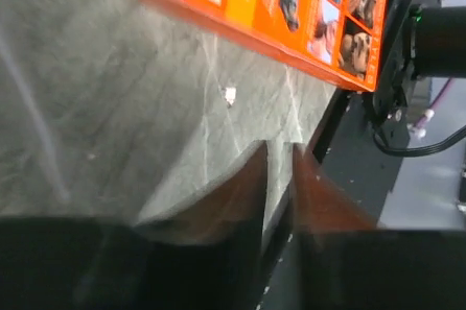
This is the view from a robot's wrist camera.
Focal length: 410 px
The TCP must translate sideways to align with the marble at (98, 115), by 60 millimeters to the left.
